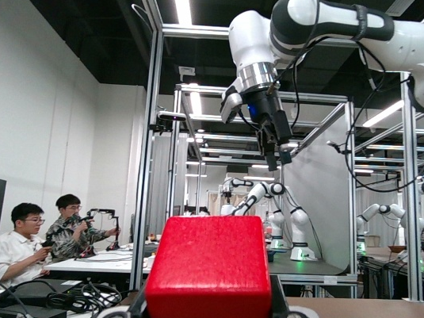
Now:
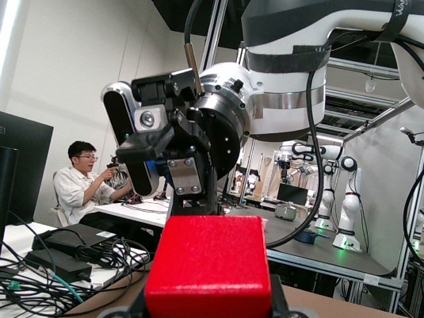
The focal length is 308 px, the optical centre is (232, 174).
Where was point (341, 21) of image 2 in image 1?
moved
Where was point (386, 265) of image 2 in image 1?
[340, 266]
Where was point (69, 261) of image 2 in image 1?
[41, 310]
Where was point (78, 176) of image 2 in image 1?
[19, 240]
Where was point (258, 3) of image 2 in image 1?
moved
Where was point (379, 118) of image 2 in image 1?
[308, 138]
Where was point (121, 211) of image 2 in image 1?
[76, 265]
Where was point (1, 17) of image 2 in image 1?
out of view
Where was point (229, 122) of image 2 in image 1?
moved
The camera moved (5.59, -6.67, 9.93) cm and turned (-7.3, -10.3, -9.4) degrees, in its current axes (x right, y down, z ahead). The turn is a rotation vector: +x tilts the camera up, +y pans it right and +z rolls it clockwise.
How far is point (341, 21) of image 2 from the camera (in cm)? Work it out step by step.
In image 1: it moved, so can't triangulate
Estimated depth ≈ 32.8 cm
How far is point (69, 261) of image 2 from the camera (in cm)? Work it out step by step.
In image 1: (41, 310)
Lens distortion: small
Without the rotation = (41, 310) rotated by (7.3, 10.3, 9.4) degrees = (102, 232)
Shift in x = 102 - 69 = 33 px
Pixels from centre = 102 - 232 = -130 px
Depth = (focal length · move right - pixels from centre · move ahead) / shift = (308 · 5.59 - (-130) · 9.93) / 33 = (1721.72 - (-1290.9)) / 33 = 3012.62 / 33 = 91.3 cm
